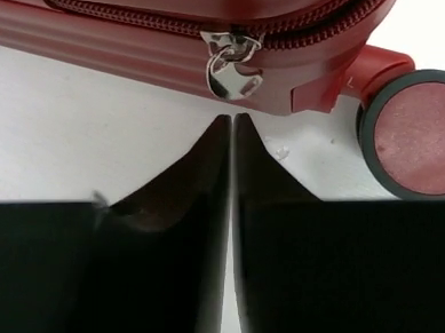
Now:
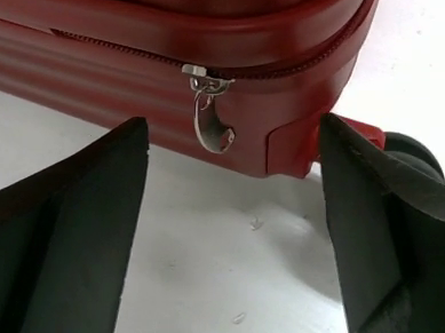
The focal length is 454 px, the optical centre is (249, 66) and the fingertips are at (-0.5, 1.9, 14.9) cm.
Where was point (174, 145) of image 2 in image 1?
[189, 90]
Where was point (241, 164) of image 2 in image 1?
[264, 105]
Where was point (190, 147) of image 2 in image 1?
[207, 92]
